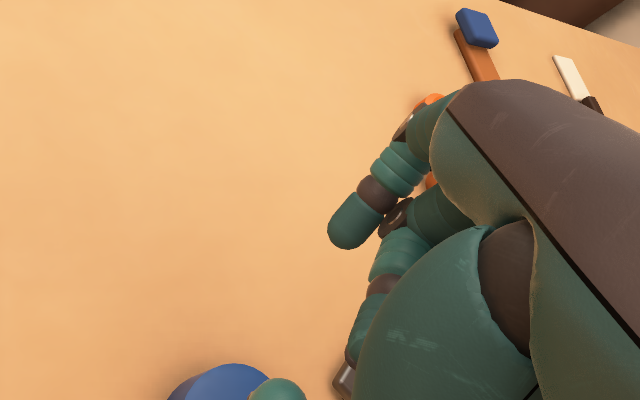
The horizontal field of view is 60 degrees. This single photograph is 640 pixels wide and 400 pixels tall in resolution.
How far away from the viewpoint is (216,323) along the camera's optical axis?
24.6cm

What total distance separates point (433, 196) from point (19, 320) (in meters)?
0.153

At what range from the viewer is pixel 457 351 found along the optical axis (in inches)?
3.19

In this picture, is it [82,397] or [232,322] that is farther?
[232,322]

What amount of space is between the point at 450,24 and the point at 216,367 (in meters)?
0.407

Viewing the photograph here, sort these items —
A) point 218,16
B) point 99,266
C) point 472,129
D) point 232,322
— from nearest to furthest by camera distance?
point 472,129 < point 99,266 < point 232,322 < point 218,16

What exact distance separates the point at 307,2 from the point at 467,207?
31.7 cm

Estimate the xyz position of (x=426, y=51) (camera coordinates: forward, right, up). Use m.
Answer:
(0.465, 0.089, 0.124)

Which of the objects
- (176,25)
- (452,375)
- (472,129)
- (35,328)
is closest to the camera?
(452,375)

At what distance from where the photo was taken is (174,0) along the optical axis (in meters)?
0.312

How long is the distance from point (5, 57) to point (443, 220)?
0.199 m

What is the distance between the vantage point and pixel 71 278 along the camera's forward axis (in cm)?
21.7

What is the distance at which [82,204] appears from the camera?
231 millimetres

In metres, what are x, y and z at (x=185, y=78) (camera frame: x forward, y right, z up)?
(0.293, -0.071, 0.064)

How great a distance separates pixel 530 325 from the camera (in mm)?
74

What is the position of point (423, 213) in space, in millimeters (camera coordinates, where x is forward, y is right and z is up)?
(160, 30, -4)

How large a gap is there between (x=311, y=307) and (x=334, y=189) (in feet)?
0.253

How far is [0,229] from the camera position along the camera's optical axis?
0.208 meters

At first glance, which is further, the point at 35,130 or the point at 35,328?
the point at 35,130

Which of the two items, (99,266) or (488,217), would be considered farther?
(99,266)

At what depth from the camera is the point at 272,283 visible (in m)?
0.273

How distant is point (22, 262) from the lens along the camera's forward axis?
0.683 feet

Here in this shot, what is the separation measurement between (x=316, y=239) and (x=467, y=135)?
0.199 meters
